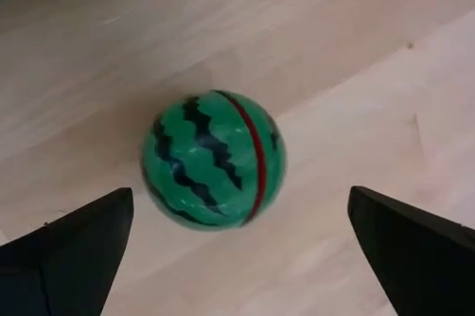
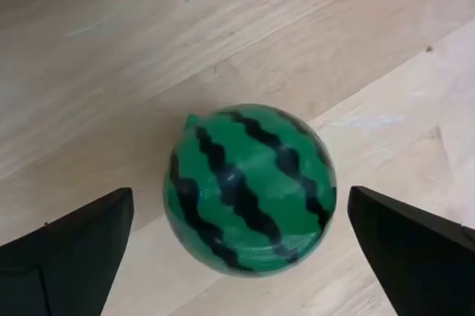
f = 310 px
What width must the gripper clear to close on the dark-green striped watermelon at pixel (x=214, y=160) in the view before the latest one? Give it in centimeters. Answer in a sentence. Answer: A grasp on the dark-green striped watermelon at pixel (x=214, y=160) in the view before the latest one requires a jaw opening of about 5.4 cm.
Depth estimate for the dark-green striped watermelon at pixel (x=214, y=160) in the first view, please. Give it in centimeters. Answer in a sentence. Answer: The dark-green striped watermelon at pixel (x=214, y=160) in the first view appears at a camera distance of 10.7 cm.
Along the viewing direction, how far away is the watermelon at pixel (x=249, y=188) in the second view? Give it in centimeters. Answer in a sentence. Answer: The distance between the camera and the watermelon at pixel (x=249, y=188) in the second view comes out to 8.7 cm.
